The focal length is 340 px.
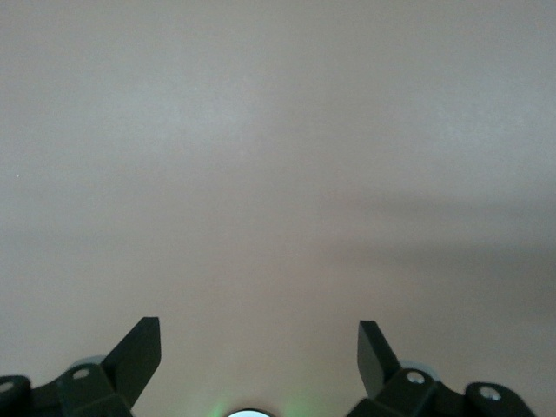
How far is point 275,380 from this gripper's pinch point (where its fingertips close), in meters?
0.591

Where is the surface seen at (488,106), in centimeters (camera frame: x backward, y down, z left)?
(-56.8, -18.0, -35.4)

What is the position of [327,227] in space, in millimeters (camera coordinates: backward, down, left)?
(-621, 27, -87)

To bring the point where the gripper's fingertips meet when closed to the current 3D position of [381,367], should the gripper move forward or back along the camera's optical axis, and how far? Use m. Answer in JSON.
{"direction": "back", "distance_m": 0.048}

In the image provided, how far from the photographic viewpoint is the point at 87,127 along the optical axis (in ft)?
2.010

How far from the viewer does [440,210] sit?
604 millimetres

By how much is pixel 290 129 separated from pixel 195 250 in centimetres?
28.7

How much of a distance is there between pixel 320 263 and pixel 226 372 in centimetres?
30.2

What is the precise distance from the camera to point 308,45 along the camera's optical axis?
0.567 meters

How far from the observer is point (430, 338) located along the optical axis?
64.8cm

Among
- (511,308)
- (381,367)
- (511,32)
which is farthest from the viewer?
(511,308)

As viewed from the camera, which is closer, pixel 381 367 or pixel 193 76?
pixel 381 367

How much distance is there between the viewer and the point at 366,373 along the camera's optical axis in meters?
0.134

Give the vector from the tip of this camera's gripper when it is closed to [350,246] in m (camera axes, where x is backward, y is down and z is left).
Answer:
(-0.461, 0.001, -0.140)

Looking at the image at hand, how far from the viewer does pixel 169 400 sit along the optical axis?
0.708 m

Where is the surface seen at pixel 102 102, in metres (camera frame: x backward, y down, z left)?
(-0.603, -0.199, 0.321)

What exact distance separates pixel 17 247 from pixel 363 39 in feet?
2.489

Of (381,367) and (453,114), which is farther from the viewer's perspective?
(453,114)

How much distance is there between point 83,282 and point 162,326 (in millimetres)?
178

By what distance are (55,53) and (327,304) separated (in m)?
0.675

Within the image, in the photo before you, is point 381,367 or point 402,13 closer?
point 381,367

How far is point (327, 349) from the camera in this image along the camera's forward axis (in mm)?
665

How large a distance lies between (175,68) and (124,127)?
14.2 cm

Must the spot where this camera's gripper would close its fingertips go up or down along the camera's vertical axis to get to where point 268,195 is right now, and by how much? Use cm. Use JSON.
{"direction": "up", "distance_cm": 9.2}

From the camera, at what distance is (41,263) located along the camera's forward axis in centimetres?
66.6

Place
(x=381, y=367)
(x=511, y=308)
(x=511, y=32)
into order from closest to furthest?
(x=381, y=367), (x=511, y=32), (x=511, y=308)

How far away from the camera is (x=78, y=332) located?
690 mm
